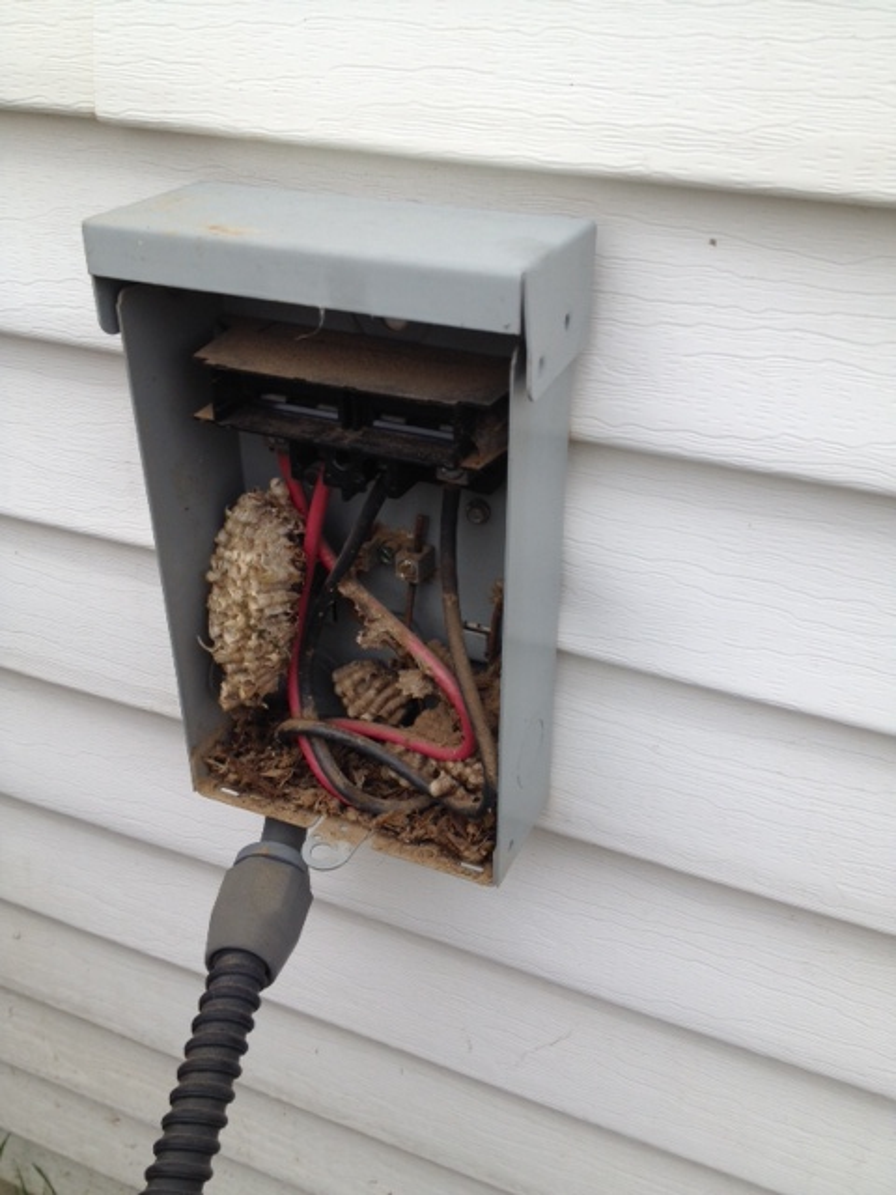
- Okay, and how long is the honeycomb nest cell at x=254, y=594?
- Roughly 8.9 centimetres at its longest.
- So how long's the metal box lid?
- It comes to about 16.6 centimetres.
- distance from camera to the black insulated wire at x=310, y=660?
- Looks like 64.3 centimetres.
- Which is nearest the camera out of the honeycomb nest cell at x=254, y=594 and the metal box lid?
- The metal box lid, I think.
